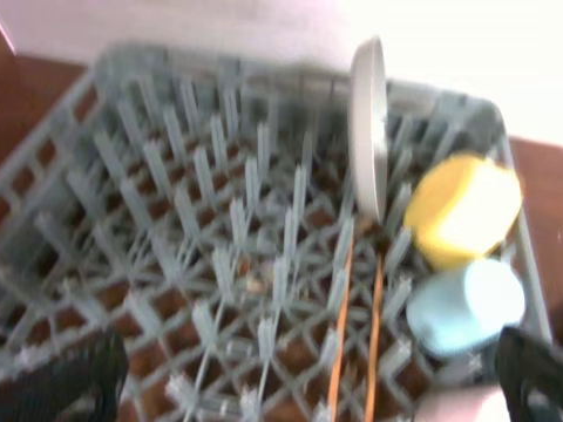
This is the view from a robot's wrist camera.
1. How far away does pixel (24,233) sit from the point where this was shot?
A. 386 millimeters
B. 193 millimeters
A.
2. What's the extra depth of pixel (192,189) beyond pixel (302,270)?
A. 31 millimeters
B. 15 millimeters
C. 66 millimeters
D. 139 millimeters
C.
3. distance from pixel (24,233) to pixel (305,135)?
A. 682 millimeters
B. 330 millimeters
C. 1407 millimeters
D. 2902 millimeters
B.
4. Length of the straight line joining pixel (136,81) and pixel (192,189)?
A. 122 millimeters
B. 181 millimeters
B.
